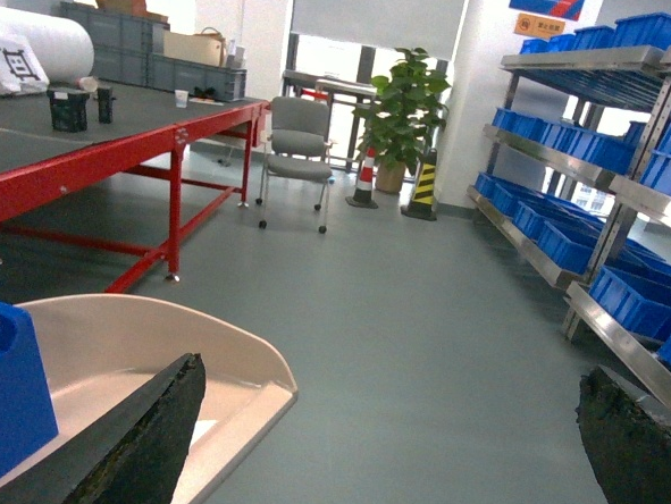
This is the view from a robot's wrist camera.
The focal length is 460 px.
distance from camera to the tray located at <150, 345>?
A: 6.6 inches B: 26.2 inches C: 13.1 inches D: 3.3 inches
C
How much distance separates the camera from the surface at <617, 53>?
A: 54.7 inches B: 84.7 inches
B
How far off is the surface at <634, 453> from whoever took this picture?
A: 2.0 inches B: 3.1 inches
B
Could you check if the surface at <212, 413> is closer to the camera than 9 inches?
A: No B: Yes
A
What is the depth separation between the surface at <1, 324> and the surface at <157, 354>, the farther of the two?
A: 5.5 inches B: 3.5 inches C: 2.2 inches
B
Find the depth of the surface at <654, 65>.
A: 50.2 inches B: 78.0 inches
B
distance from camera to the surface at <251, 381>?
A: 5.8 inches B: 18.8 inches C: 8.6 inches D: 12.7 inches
D
